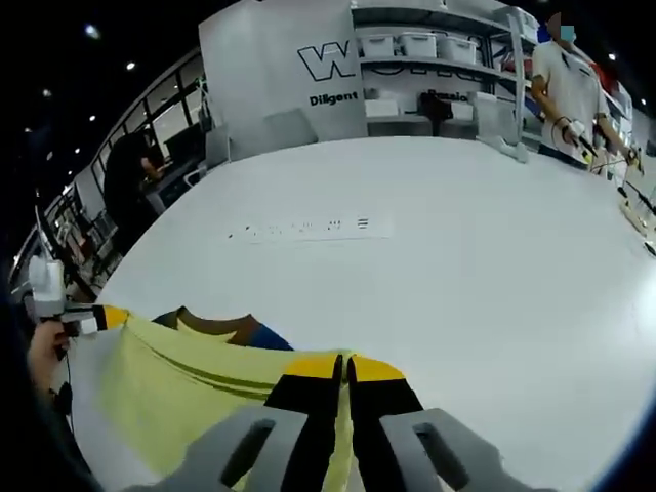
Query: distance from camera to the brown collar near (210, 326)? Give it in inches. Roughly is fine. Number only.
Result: 8
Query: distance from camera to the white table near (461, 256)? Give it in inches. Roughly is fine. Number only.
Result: 9
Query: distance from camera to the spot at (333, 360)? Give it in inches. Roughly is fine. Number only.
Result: 4
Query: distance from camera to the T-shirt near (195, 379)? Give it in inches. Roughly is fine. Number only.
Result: 6
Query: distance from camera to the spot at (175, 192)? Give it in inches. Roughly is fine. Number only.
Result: 63
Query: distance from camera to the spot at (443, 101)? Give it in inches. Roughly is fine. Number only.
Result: 54
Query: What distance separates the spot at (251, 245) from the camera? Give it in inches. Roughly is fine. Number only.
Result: 12
